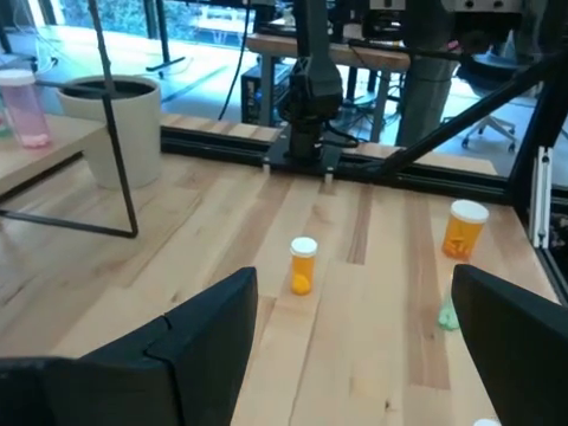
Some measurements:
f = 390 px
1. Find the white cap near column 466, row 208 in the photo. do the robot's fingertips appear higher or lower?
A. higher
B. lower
B.
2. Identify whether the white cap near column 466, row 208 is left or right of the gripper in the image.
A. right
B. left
A.
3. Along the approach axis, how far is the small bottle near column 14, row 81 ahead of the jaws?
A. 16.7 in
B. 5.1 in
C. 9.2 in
C.
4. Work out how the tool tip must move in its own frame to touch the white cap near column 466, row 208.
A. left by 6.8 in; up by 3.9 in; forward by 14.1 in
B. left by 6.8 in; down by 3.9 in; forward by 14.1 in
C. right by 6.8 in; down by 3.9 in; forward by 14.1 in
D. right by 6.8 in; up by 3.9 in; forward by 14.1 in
C.
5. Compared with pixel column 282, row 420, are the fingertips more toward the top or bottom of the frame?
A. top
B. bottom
A.
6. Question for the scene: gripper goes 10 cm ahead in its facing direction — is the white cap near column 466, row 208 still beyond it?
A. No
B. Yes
B.
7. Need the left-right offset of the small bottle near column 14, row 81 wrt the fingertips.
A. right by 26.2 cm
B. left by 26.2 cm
B.
